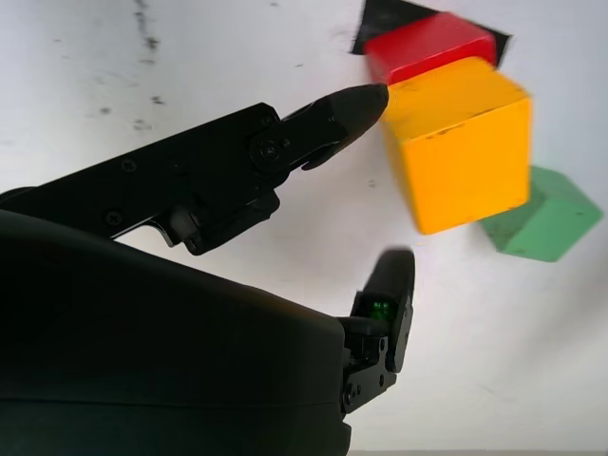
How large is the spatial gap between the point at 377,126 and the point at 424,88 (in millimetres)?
84

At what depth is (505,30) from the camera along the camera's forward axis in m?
0.201

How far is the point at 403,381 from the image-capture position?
47.0cm

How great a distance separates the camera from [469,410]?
558 mm

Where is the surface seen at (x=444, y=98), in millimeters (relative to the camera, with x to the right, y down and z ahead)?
(49, -49, 139)

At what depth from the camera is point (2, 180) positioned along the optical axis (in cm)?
23.0

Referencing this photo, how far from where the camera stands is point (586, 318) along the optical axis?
409 millimetres

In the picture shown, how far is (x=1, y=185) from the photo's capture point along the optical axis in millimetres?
233

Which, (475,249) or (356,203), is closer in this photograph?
(356,203)

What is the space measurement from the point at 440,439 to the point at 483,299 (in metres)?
0.393

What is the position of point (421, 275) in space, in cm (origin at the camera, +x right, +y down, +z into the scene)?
(9.7, 4.1, 33.1)

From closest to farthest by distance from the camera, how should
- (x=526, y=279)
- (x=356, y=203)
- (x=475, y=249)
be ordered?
(x=356, y=203) < (x=475, y=249) < (x=526, y=279)

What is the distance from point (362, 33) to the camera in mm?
195

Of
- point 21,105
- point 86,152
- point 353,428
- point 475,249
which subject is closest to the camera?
point 21,105

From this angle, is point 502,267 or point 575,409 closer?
point 502,267

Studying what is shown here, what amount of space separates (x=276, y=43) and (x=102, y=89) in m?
0.098

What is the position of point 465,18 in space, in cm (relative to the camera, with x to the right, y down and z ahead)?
(8.1, -11.1, 19.4)

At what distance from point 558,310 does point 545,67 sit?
28.0 cm

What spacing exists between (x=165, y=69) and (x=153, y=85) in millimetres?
12

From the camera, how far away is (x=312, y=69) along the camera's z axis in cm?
20.5

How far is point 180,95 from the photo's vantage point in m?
0.207

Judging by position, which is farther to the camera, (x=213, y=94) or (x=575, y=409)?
(x=575, y=409)

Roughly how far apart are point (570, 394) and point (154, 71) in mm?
670
